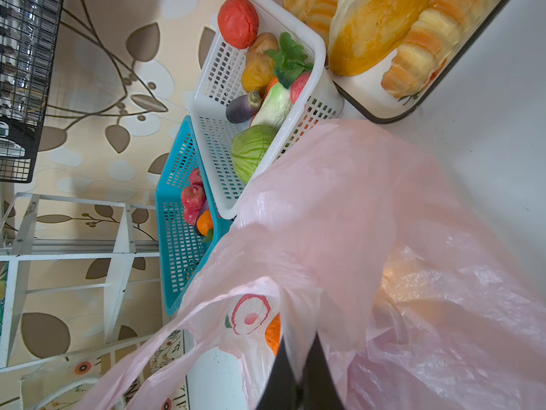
Prompt: From where the camera stands, is the spot at pixel 433,13 or the spot at pixel 282,322 closer?
[A] the spot at pixel 282,322 [B] the spot at pixel 433,13
Response: [A]

Prompt: How far back from the lens is the spot at pixel 289,313?
[A] 0.081 metres [B] 0.149 metres
Response: [A]

Prompt: Tell me which of the spot at pixel 531,189 and the spot at pixel 231,167 sits nearer to the lens.
[A] the spot at pixel 231,167 [B] the spot at pixel 531,189
Response: [B]

Prompt: What distance is the spot at pixel 173,117 from the camera at?
[A] 0.627 metres [B] 0.304 metres
Response: [A]

Prompt: Measure the spot at pixel 531,189 to the spot at pixel 282,322, straight line.
[A] 0.956 metres [B] 1.936 metres [C] 0.472 metres [D] 0.233 metres
Response: [D]

Prompt: Estimate depth: the spot at pixel 180,96.
[A] 1.240 metres [B] 0.590 metres
Response: [B]

